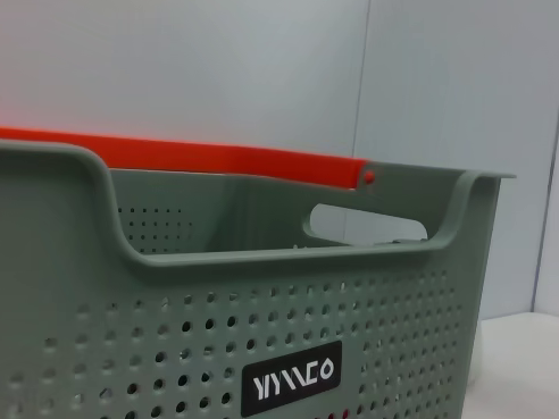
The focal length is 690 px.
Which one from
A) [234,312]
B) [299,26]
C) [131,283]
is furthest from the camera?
[299,26]

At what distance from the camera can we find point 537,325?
87.1 cm

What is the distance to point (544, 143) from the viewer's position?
0.899 metres

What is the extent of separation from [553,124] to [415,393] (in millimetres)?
646

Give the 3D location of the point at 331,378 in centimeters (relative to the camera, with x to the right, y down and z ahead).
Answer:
(2.3, 7.5, 30.9)

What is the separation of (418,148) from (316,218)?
0.152m

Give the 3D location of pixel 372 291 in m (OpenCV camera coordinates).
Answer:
(0.043, 0.038, 0.320)

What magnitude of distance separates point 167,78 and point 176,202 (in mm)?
97

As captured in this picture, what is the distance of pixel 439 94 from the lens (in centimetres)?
74.9

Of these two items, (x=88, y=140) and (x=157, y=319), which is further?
(x=88, y=140)

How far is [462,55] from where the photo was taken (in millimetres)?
762

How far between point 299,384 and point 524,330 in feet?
2.027

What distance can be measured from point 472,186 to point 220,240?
10.14 inches

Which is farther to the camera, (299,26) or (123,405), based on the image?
(299,26)

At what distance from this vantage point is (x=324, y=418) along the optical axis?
309 mm

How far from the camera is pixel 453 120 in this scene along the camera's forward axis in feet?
2.534

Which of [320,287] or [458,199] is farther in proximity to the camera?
[458,199]

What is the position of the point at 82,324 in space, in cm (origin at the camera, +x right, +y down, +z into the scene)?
(-6.5, 3.8, 22.6)

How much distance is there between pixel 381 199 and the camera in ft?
1.606

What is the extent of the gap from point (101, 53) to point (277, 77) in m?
0.167

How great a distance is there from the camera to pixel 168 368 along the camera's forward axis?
9.86 inches

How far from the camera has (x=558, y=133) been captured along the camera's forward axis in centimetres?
91.5

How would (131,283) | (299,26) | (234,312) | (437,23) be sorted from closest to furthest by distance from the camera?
(131,283), (234,312), (299,26), (437,23)
